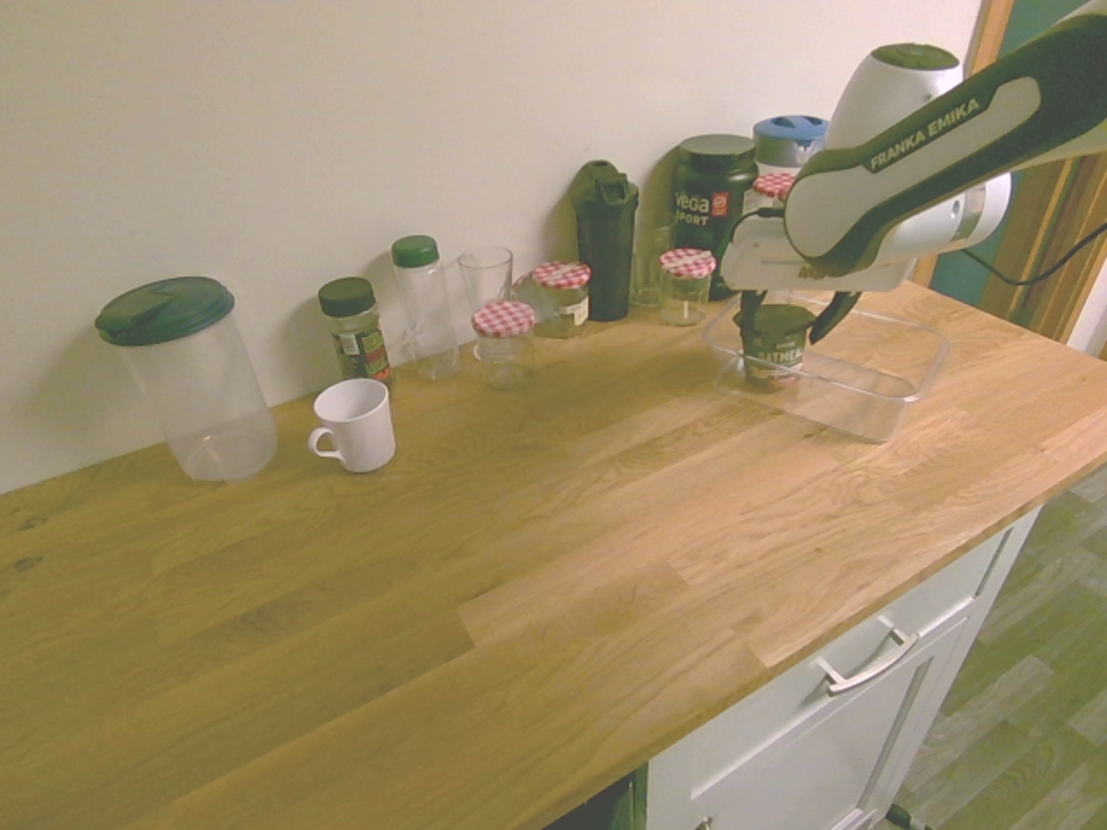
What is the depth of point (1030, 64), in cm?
37.7
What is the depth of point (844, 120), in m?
0.590
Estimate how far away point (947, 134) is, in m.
0.427
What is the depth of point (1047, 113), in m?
0.375
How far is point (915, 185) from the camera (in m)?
0.452
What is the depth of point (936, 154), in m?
0.436
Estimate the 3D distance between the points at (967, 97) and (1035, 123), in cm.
4.5
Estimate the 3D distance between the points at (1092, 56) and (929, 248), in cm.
19.9
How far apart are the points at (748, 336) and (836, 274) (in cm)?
27.2
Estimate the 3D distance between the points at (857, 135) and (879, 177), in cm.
13.5
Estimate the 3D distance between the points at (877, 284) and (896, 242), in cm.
23.6
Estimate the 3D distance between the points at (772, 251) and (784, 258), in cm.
1.8
